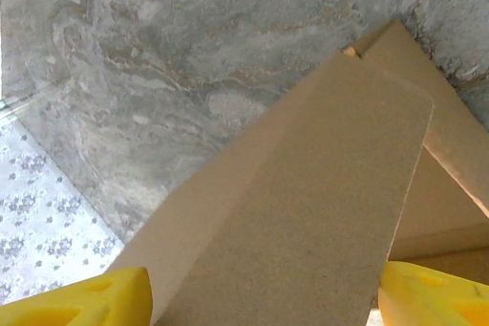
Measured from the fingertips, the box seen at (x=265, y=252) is 0.8 centimeters away.
